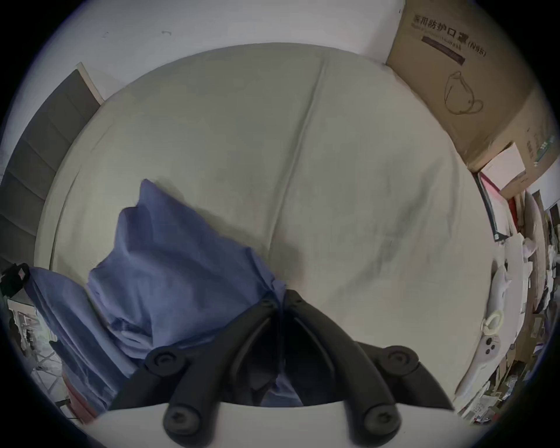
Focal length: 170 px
Q1. Camera-to-shirt at pixel (170, 267) range?
A1. Looks like 0.115 meters.

Q2. Is it point (189, 193) or point (283, 304) that's farther from the camera?
A2. Point (189, 193) is the more distant one.

Q3. distance from camera to point (282, 336)?
A3. The camera is 0.084 meters from point (282, 336).

